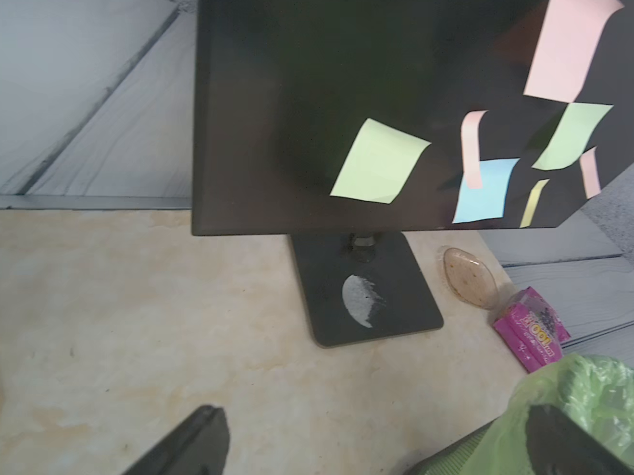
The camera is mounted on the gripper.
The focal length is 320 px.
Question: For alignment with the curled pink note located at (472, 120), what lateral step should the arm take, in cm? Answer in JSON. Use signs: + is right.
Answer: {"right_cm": 10.3}

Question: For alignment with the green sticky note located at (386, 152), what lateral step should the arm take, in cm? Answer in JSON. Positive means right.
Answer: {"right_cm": 2.2}

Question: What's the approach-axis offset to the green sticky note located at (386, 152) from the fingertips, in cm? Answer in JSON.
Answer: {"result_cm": 23.2}

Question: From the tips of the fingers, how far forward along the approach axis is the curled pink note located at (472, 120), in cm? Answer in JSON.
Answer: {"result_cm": 24.8}

